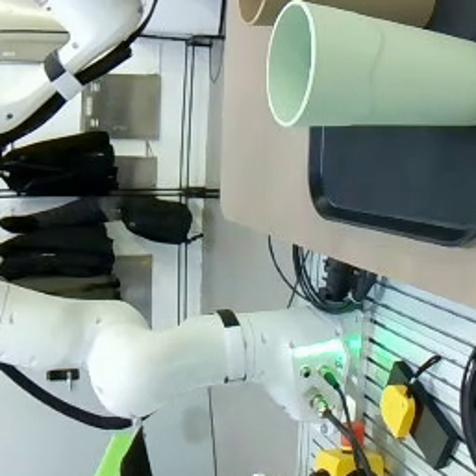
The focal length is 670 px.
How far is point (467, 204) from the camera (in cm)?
52.7
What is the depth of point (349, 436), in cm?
93.9
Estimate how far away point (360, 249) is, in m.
0.700
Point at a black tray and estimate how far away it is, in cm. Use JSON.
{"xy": [421, 182], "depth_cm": 58.9}
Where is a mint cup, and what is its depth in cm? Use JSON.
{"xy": [343, 69], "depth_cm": 41.9}
